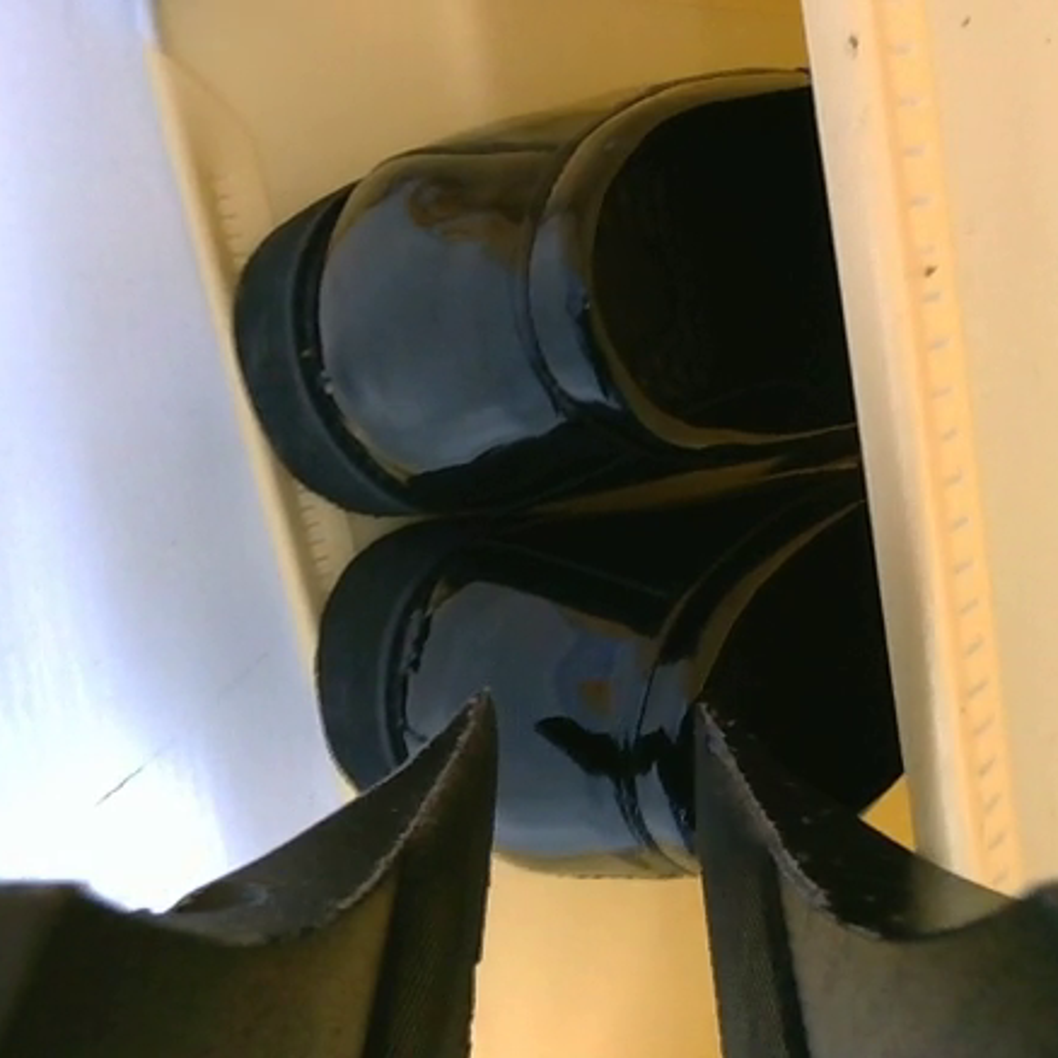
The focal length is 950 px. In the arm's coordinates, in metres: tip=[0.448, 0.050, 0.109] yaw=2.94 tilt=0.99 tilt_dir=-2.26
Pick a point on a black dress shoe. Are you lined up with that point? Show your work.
Black dress shoe: pixel (566, 303)
Where the gripper would land if lowered vertically: (589, 713)
Error right in the image: about -0.011 m
Error up in the image: about 0.060 m
Image right, in the arm's axes = (cos(yaw), sin(yaw)) = (cos(2.94), sin(2.94)) = (-0.980, 0.200)
Image up, in the arm's axes = (-sin(yaw), cos(yaw)) = (-0.200, -0.980)
Move = error right * image right + error up * image up = -0.011 * (-0.980, 0.200) + 0.060 * (-0.200, -0.980) = (-0.001, -0.061) m
Goal = tip + move = (0.448, 0.050) + (-0.001, -0.061) = (0.447, -0.011) m
Length of the move = sqrt((-0.001)^2 + (-0.061)^2) = 0.061 m
Lined up (within 0.02 m)? 0.061 >= 0.02, so no
